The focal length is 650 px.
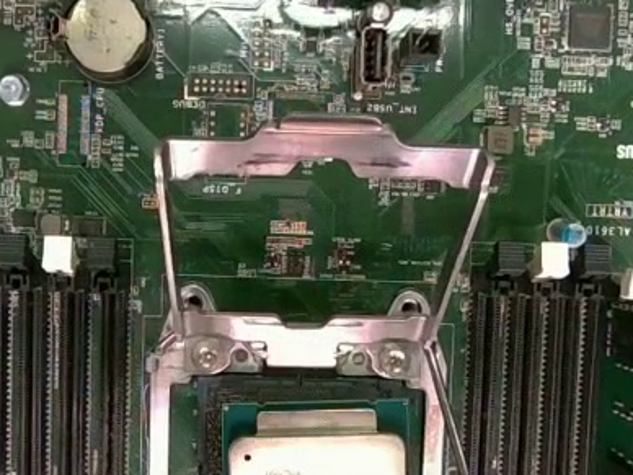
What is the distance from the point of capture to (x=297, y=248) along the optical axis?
165 mm

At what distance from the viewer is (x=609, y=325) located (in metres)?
0.16

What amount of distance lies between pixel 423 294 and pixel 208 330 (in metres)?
0.06

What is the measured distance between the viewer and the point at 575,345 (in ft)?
0.55

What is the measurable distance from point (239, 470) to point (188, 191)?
0.07 m

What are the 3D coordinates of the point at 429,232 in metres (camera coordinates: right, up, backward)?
(0.029, 0.001, -0.168)

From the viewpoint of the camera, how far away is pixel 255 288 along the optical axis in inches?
6.48

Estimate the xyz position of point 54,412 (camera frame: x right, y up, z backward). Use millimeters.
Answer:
(-66, -44, -159)

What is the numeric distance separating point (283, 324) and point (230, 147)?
46 mm

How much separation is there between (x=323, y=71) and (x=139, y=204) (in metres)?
0.06

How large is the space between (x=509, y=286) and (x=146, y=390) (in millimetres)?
94

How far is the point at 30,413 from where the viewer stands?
6.22 inches

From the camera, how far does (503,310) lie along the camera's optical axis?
16.8cm

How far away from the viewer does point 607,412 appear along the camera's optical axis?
6.39 inches

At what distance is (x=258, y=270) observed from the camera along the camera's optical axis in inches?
6.48

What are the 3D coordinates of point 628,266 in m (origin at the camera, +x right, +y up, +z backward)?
(0.082, -0.008, -0.173)

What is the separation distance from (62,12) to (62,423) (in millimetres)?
102

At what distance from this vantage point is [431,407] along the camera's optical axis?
0.17 metres
